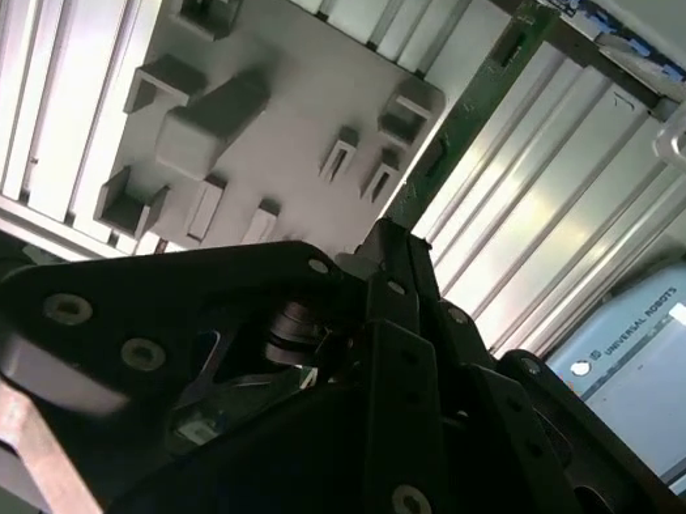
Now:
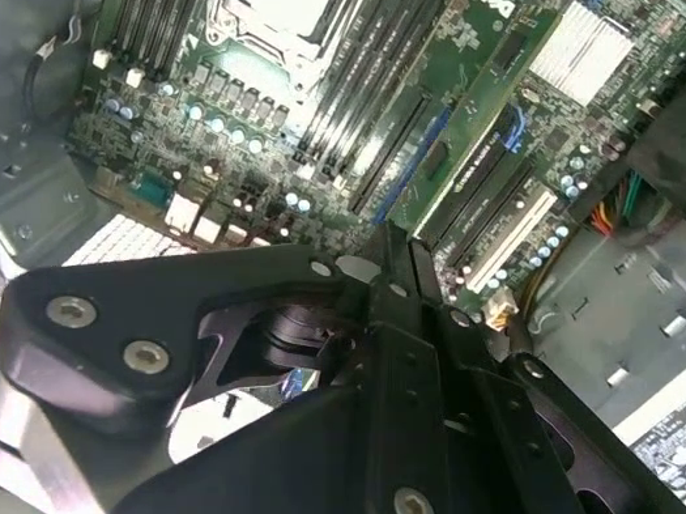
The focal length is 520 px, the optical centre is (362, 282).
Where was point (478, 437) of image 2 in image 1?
on the gripper
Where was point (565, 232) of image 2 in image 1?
out of view
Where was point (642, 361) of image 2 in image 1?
out of view
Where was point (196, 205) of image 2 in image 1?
out of view
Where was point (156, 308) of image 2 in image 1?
on the gripper
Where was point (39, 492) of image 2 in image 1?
on the gripper
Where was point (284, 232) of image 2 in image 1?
out of view
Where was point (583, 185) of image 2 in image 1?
out of view
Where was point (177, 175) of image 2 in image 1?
out of view
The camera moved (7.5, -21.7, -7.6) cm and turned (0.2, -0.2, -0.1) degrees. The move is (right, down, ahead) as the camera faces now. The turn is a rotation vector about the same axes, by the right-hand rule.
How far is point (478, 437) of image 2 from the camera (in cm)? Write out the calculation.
Match in image 1: it moves with the camera, so can't triangulate
Depth by eye ≈ 9.4 cm
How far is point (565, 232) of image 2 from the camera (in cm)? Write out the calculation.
Match in image 1: out of view, so can't triangulate
Depth by eye ≈ 34.7 cm
